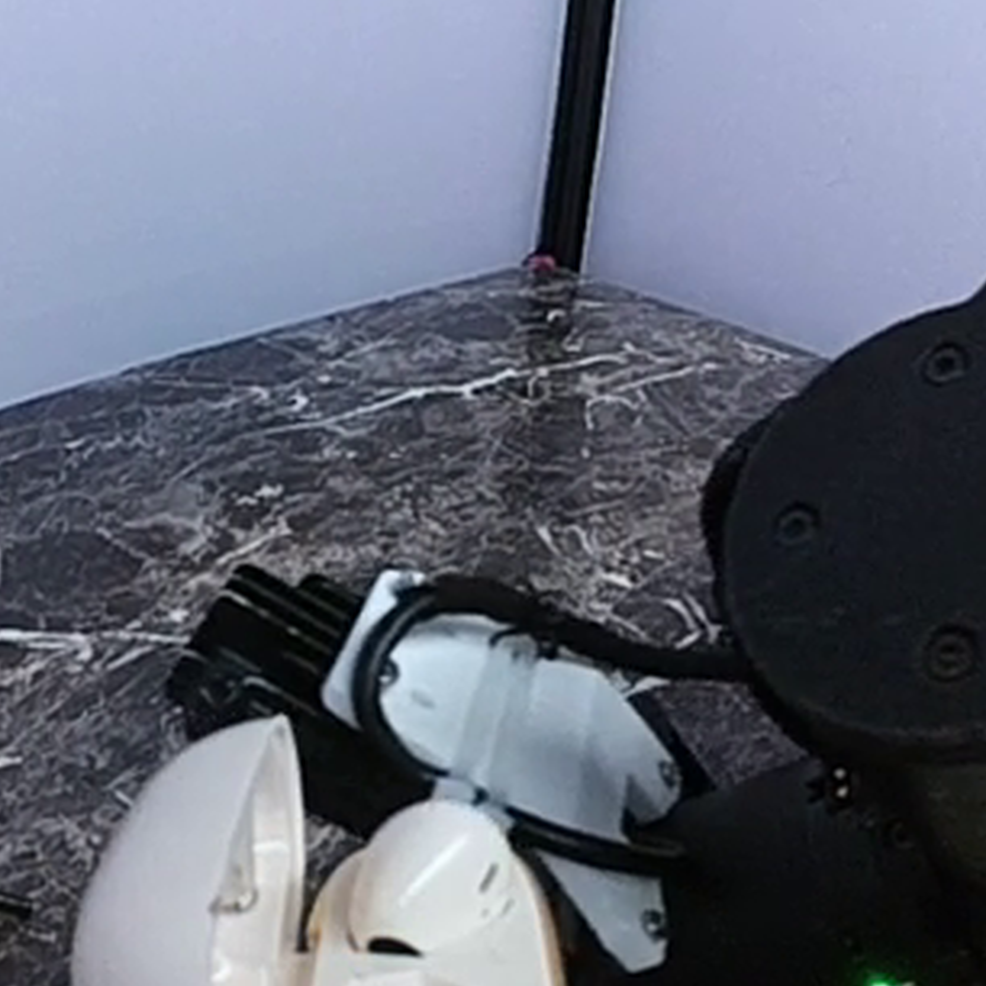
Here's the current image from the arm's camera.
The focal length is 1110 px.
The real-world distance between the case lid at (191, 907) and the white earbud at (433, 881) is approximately 2.9 centimetres.
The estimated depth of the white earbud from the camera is 9.9 centimetres.
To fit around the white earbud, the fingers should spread 1.5 centimetres.
